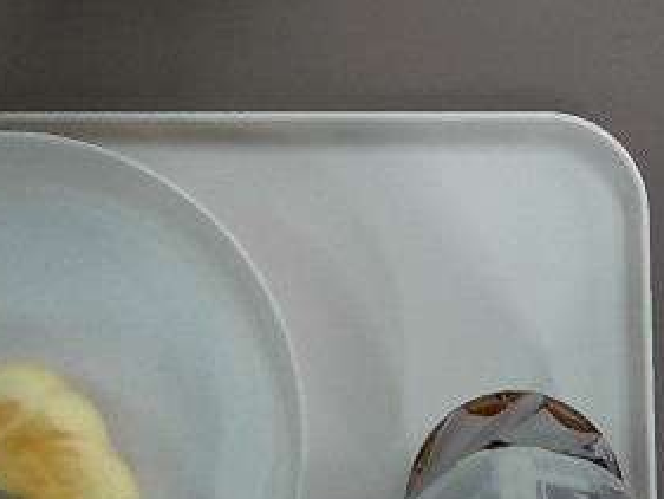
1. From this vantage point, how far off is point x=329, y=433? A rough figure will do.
380 mm.
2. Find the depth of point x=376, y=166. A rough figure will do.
382 mm.
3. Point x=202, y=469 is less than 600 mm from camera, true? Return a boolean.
True
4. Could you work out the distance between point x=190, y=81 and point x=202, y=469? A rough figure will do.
132 mm.
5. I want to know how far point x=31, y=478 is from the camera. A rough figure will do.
360 mm.
